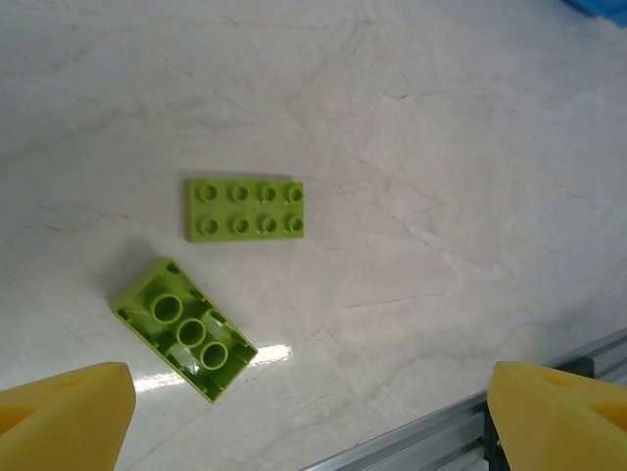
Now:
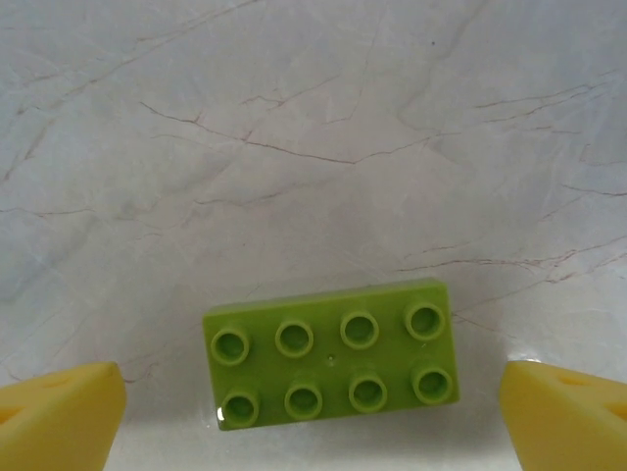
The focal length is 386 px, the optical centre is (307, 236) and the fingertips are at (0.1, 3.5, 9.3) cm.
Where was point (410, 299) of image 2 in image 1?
[292, 184]
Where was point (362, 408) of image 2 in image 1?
[267, 232]
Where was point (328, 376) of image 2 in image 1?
[253, 215]
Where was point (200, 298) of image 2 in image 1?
[179, 171]
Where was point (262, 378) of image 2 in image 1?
[222, 211]
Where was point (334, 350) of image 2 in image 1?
[257, 203]
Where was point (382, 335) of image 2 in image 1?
[278, 198]
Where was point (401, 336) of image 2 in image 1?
[285, 200]
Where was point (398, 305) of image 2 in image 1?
[285, 186]
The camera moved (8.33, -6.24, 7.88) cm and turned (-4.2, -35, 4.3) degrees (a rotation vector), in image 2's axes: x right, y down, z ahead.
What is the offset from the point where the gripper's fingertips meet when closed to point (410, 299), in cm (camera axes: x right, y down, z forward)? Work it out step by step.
In image 1: (292, 184)
Lens distortion: small
Without the rotation = (292, 184) rotated by (4.2, 35, -4.3) degrees = (551, 133)
Parallax in y = 133 - 299 = -166 px
Pixels from centre = 133 - 236 = -103 px
Depth = (focal length * move down - pixels from centre * move ahead) / parallax = (386 * (-6.24) - (-103) * 7.88) / (-166) = (-2408.64 - (-811.64)) / (-166) = -1597 / (-166) = 9.6 cm
Right of the camera = (x - centre x) * depth / focal length = (410 - 307) * 9.6 / 386 = 2.6 cm
Down from the camera = (y - centre y) * depth / focal length = (299 - 236) * 9.6 / 386 = 1.6 cm
From the fingertips = (right, down, depth) - fingertips = (2.6, 1.6, 9.6) - (0.1, 3.5, 9.3) = (2.5, -1.9, 0.3) cm
Between the fingers? maybe
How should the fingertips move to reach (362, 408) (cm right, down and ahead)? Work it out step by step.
In image 1: (267, 232)
Lens distortion: small
Without the rotation = (267, 232) rotated by (4.2, 35, -4.3) degrees = (520, 194)
Parallax in y = 194 - 408 = -214 px
Pixels from centre = 194 - 236 = -42 px
Depth = (focal length * move down - pixels from centre * move ahead) / parallax = (386 * (-6.24) - (-42) * 7.88) / (-214) = (-2408.64 - (-330.96)) / (-214) = -2077.68 / (-214) = 9.7 cm
Right of the camera = (x - centre x) * depth / focal length = (362 - 307) * 9.7 / 386 = 1.4 cm
Down from the camera = (y - centre y) * depth / focal length = (408 - 236) * 9.7 / 386 = 4.3 cm
From the fingertips = (right, down, depth) - fingertips = (1.4, 4.3, 9.7) - (0.1, 3.5, 9.3) = (1.3, 0.8, 0.4) cm
Between the fingers? yes
